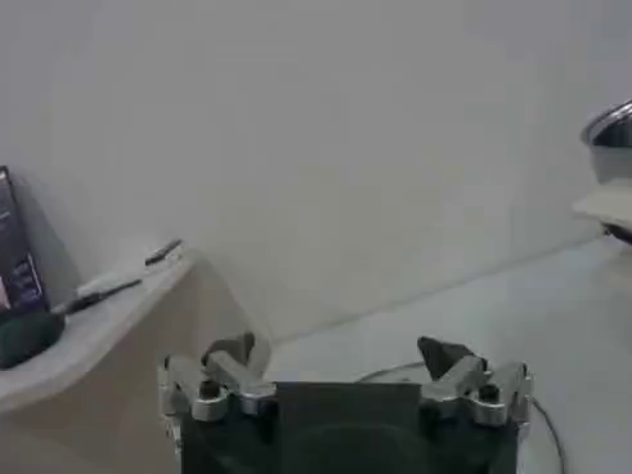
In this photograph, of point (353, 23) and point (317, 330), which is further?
point (317, 330)

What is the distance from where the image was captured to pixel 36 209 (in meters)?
0.713

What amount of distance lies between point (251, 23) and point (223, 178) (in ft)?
0.746

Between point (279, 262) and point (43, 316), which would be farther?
point (279, 262)

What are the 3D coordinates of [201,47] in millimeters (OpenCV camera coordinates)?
(-166, -276, 614)

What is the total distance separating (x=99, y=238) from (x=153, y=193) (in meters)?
0.131

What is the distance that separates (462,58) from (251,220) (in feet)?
1.280

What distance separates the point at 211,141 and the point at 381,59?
0.278m

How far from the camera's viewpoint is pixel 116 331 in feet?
1.506

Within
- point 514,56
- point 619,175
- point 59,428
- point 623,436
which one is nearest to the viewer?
point 619,175

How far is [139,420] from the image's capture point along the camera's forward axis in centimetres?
82.8

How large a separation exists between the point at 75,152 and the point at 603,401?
0.765 metres

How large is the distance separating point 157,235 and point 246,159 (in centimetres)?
20.3

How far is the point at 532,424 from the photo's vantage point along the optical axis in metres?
0.383

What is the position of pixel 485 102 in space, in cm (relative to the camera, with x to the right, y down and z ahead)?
(23.9, -18.9, 59.5)

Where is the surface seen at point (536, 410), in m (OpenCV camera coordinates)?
(0.207, 0.163, 0.397)

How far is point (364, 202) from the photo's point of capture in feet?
2.158

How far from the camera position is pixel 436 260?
673 mm

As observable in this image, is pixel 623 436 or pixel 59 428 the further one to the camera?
pixel 59 428

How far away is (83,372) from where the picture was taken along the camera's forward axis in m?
0.399

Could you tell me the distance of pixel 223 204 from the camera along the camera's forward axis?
68.2 centimetres

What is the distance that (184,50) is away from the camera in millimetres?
618

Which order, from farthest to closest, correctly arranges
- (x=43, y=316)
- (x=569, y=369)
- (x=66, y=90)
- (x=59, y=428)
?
(x=59, y=428) → (x=66, y=90) → (x=43, y=316) → (x=569, y=369)
